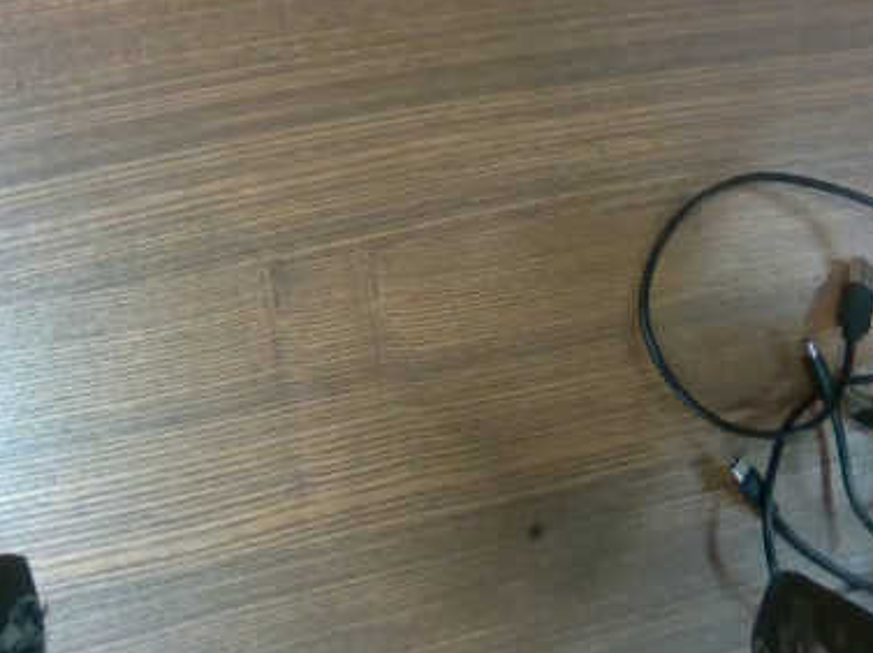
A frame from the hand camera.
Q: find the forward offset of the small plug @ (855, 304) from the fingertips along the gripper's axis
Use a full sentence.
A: In the pointing direction, the distance still to close between the jaws and the small plug @ (855, 304) is 20.7 centimetres.
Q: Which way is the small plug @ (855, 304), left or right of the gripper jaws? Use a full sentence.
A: The side of the gripper that the small plug @ (855, 304) is on is the right.
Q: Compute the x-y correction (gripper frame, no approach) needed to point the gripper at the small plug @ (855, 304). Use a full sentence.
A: The alignment correction needed for the small plug @ (855, 304) in the gripper's frame is 18.2 centimetres to the right and 4.8 centimetres down.
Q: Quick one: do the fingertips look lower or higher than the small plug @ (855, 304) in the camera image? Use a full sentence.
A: The fingertips are lower in the camera image.
